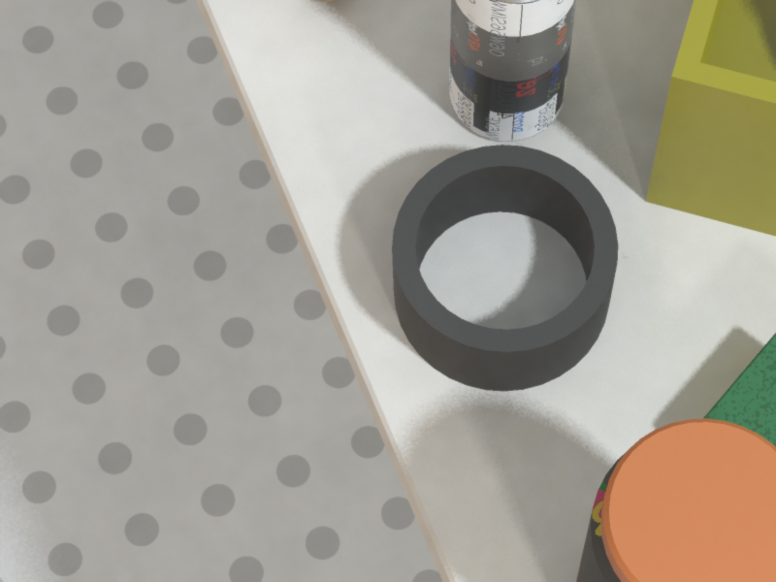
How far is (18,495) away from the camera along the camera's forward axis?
5.384 feet

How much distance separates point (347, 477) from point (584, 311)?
2.329 feet

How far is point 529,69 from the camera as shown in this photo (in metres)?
0.97

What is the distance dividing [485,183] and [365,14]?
121 millimetres

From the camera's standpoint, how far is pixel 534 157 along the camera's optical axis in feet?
3.22

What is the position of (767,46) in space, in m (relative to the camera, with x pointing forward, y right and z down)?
(1.050, 0.176, -0.113)

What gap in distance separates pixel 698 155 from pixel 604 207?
4.6cm

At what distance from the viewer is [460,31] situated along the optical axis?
96.4cm

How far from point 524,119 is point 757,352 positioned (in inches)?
5.74

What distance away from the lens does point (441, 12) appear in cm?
106.3

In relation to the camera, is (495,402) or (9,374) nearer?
(495,402)

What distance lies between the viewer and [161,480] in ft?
5.39

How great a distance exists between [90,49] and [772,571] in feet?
3.56

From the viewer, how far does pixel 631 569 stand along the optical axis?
0.80 metres

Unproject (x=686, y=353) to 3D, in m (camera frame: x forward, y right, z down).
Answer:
(0.996, 0.131, 0.027)

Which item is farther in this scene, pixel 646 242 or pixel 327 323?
pixel 327 323

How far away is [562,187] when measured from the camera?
0.98 m

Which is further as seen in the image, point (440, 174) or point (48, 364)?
point (48, 364)

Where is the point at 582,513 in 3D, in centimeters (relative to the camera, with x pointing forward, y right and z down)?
(96.9, 8.3, 9.5)

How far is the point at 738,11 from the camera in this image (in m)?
1.06

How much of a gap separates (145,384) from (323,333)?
0.450 feet
